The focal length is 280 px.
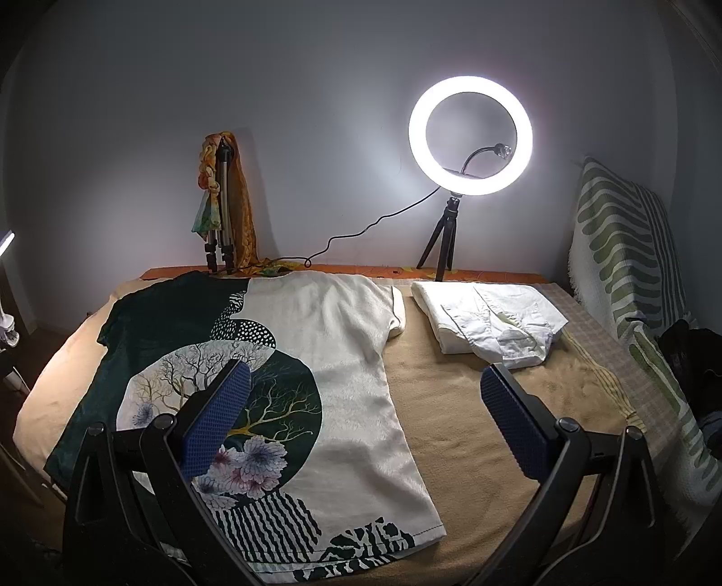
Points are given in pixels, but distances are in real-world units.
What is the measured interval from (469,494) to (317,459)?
0.159m

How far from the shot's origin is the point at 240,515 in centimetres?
17.5

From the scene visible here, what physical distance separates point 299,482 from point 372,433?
9.6cm

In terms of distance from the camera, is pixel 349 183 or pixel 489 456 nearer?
pixel 489 456

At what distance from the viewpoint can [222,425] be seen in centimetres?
8.3

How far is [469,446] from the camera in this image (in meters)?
0.256

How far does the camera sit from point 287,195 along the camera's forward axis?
1.919ft

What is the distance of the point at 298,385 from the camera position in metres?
0.331

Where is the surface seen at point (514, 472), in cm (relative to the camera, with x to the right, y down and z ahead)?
(16.5, 19.5, 22.3)

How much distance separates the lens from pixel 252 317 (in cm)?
46.0

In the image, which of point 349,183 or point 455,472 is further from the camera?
point 349,183

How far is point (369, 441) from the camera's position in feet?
0.866

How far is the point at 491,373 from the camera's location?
0.100m

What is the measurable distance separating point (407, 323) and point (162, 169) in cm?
67.7

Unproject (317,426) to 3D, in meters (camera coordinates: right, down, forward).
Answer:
(-0.050, 0.148, 0.280)

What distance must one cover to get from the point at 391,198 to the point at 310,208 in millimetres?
187

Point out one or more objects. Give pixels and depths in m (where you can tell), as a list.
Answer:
- beige blanket (451, 406): 0.307 m
- colourful scarf (242, 203): 0.539 m
- folded white garment (488, 320): 0.450 m
- small T-shirt (343, 361): 0.378 m
- green-patterned cushion (632, 271)
- small tripod (450, 216): 0.580 m

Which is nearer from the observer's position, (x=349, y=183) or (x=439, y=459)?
(x=439, y=459)
